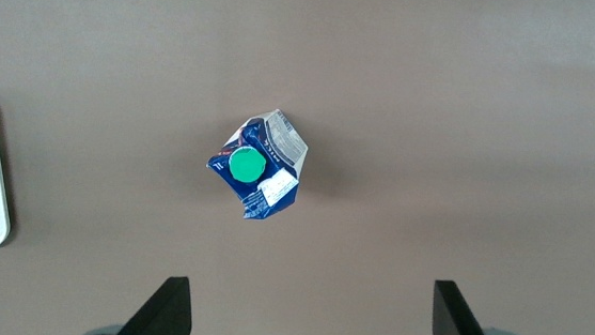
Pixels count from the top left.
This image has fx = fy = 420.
Operator: Is the green cap to your left, gripper-wise? (Y/N)
Robot: Y
Operator: How far away from the viewer does the green cap sit?
Robot: I'd say 15.1 inches.
Operator: Does pointing the jaws straight at the green cap require an upward or a downward shift in the gripper camera image?
Robot: Shift up, then it points at the green cap.
